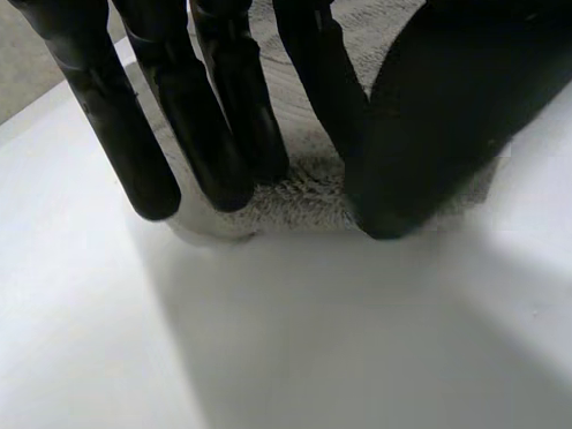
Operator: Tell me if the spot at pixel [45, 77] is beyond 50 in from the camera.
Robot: Nope
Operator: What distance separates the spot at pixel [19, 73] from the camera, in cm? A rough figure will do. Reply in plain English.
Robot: In this image, the depth of the spot at pixel [19, 73] is roughly 60 cm.
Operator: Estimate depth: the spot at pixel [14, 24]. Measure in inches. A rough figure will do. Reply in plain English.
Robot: The camera is separated from the spot at pixel [14, 24] by 23 in.
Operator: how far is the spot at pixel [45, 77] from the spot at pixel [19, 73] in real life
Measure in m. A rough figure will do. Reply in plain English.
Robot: The 3D distance between the spot at pixel [19, 73] and the spot at pixel [45, 77] comes to 0.03 m.
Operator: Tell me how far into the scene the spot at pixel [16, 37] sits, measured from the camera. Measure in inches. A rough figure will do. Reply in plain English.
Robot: The distance between the lens and the spot at pixel [16, 37] is 23 in.
